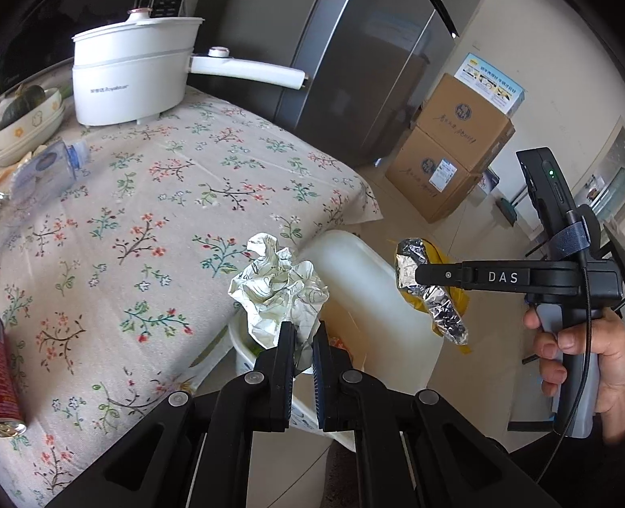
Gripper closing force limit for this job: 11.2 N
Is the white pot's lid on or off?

On

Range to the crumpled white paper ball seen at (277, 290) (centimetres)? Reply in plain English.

Looking through the camera, the crumpled white paper ball seen at (277, 290) is about 13.5 cm away.

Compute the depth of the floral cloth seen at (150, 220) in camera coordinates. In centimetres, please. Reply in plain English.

The estimated depth of the floral cloth seen at (150, 220) from the camera is 19.2 cm.

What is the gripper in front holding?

Paper

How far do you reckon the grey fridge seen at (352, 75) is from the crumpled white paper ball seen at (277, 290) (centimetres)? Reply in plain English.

The vector from the grey fridge seen at (352, 75) to the crumpled white paper ball seen at (277, 290) has a length of 59.7 cm.

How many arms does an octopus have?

Eight arms

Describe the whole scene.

A black gripper holds a crumpled pale wad over a white bin beside a table with a floral cloth. A white pot with a long handle sits on the table, and cardboard boxes are stacked on the floor behind. On the right, a hand holds another black device marked DAS, with a shiny silver and yellow wrapper at its tip.

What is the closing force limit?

11.2 N

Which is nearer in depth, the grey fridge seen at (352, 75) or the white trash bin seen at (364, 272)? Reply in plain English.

Comparing the grey fridge seen at (352, 75) with the white trash bin seen at (364, 272), the nearer to the camera is the white trash bin.

